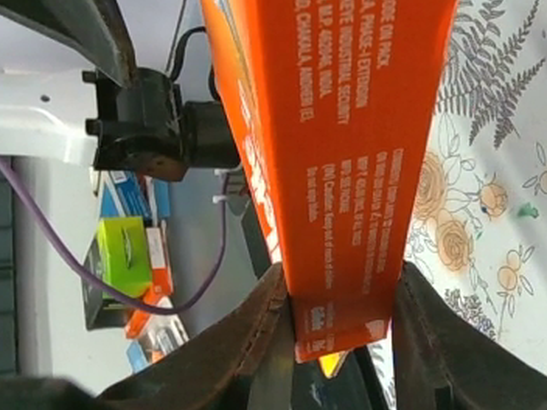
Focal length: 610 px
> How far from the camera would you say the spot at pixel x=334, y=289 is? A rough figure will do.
12 centimeters.
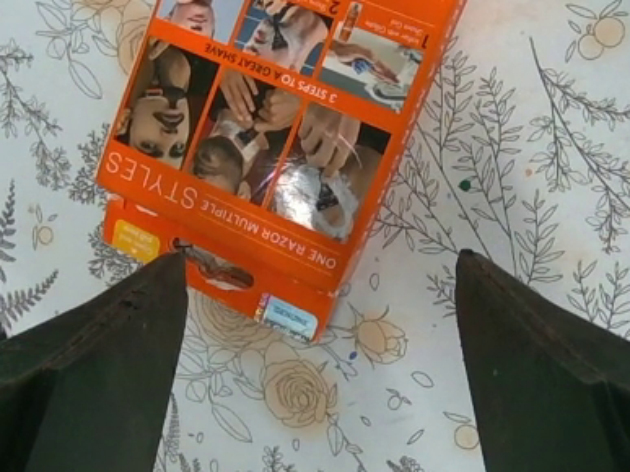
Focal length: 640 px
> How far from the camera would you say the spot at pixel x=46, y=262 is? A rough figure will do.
27 centimeters.
